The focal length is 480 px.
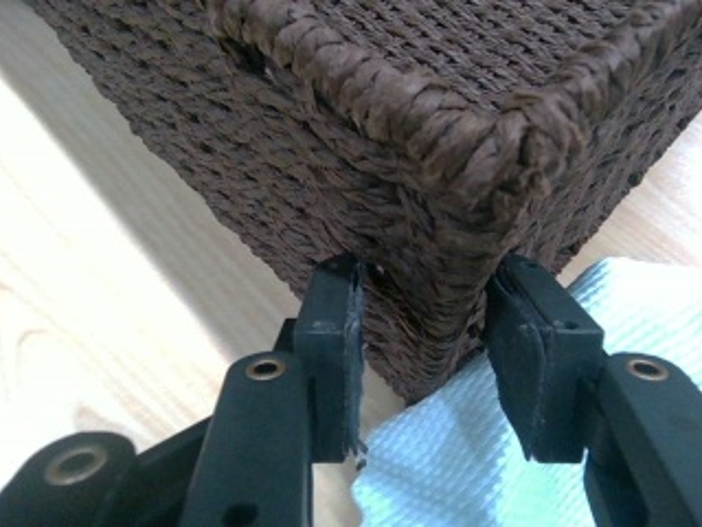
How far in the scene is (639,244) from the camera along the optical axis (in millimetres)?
185

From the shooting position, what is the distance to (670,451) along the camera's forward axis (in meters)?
0.050

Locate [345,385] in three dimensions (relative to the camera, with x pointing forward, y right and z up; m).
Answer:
(0.074, -0.001, -0.019)

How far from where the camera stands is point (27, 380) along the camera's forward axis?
182 mm

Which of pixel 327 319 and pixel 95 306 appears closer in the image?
pixel 327 319

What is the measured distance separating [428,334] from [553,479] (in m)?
0.054

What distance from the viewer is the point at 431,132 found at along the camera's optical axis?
0.061m

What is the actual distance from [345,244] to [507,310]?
0.038m

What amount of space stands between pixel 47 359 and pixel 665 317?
0.210 metres

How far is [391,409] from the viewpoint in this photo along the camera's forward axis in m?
0.165

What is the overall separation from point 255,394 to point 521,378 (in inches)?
1.74

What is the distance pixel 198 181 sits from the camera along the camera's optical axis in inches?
7.90

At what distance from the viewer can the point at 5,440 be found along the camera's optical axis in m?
0.173

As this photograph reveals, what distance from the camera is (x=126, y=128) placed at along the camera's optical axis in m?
0.240

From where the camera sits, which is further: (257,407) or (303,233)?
(303,233)

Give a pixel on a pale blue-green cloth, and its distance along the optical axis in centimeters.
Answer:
(665, 317), 12.5 centimeters

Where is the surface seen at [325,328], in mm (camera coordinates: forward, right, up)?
(73, -4, -10)

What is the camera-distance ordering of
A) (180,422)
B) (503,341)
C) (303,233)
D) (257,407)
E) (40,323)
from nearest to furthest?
(257,407), (503,341), (303,233), (180,422), (40,323)
